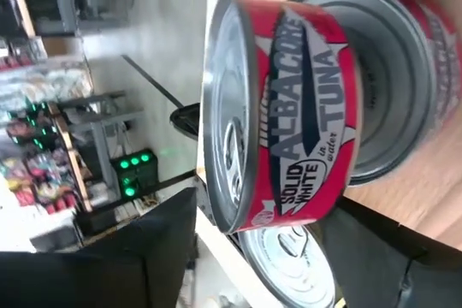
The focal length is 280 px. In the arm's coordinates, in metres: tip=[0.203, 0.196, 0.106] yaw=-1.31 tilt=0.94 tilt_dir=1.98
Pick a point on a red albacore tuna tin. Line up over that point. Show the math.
Red albacore tuna tin: at (295, 111)
Going straight down, the gripper lands at: (325, 170)
Gap right in the picture ~ 0.021 m (measured in the arm's xy plane; from this camera angle, the point appears left of the landing spot)
Gap up in the picture ~ 0.044 m
Picture right, in the arm's axes = (cos(yaw), sin(yaw)) = (cos(-1.31), sin(-1.31)) = (0.258, -0.966)
Picture up, in the arm's axes = (-sin(yaw), cos(yaw)) = (0.966, 0.258)
Move = gap right * picture right + gap up * picture up = 0.021 * (0.258, -0.966) + 0.044 * (0.966, 0.258) = (0.048, -0.009) m
Target = tip + move = (0.203, 0.196) + (0.048, -0.009) = (0.251, 0.187) m
Distance to move = sqrt(0.048**2 + (-0.009)**2) = 0.049 m
Already lined up (within 0.02 m)? 0.049 >= 0.02, so no
